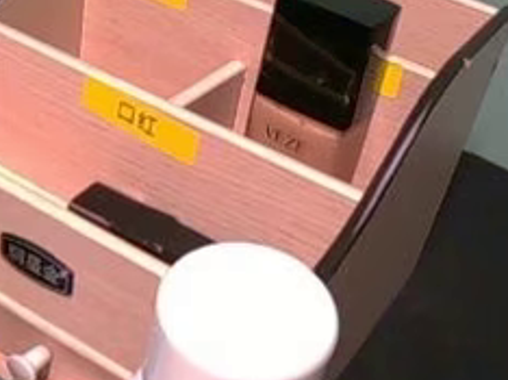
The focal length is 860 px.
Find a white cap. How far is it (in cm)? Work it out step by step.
Location: (244, 337)
Edges: (153, 333), (326, 363)
Size in the image = √((326 − 153)² + (363 − 333)²) = 176 px
Actual size ≈ 3.2 cm
Depth = focal length × actual size / size in the image = 860 × 3.2 / 176 = 15.6 cm
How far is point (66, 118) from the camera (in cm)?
31.7
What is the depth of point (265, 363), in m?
0.15
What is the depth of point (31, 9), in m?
0.34
